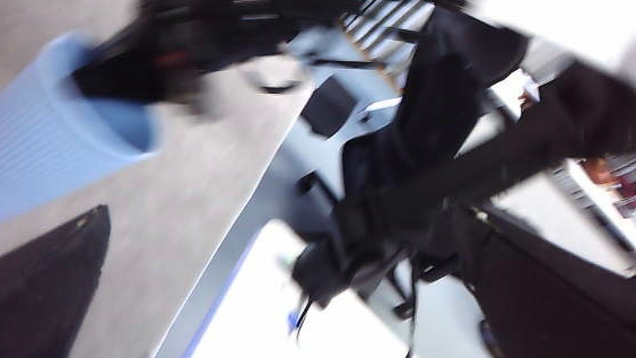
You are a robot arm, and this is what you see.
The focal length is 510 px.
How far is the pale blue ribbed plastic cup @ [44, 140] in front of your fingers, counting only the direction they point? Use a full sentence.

Looking down the gripper's axis, the fingertips are behind the pale blue ribbed plastic cup @ [44, 140] by 147 millimetres.

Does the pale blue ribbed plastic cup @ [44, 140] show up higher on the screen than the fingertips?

Yes.

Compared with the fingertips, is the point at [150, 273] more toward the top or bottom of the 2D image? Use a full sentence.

The point at [150, 273] is nearer the bottom of the 2D image than the fingertips.

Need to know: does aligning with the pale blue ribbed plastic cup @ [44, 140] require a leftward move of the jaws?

yes

